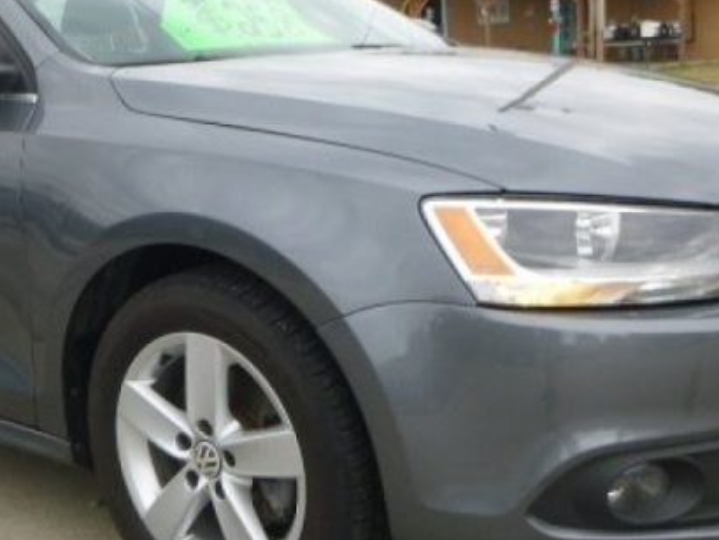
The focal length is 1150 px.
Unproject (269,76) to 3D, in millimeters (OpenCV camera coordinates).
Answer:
(-197, -423, 2492)

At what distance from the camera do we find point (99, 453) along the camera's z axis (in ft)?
8.20

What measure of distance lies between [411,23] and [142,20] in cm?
117

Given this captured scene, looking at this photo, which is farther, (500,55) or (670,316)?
(500,55)

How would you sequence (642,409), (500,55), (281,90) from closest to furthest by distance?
(642,409)
(281,90)
(500,55)

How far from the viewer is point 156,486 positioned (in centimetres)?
245

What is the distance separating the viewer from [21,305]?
2.55 metres

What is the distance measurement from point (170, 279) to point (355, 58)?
87 cm

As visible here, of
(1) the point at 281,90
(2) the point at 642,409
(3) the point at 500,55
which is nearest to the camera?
(2) the point at 642,409

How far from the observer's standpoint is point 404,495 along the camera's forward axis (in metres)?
2.05

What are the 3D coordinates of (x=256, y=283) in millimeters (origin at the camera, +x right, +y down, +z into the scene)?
(-196, 25, 2193)

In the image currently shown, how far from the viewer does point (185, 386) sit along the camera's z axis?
235cm

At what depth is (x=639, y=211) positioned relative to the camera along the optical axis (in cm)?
201

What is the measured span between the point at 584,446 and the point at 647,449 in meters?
0.11

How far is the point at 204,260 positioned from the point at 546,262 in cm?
71

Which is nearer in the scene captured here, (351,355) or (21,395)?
(351,355)

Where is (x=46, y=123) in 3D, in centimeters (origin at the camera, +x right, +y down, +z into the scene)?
(-70, -33, 251)

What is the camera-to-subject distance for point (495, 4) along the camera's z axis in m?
33.9

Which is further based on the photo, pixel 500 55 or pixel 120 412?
pixel 500 55

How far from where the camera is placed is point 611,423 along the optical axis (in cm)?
195

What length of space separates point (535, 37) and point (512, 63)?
32.5 m

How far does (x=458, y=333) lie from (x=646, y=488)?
43 cm

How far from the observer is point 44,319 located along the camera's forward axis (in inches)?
98.6
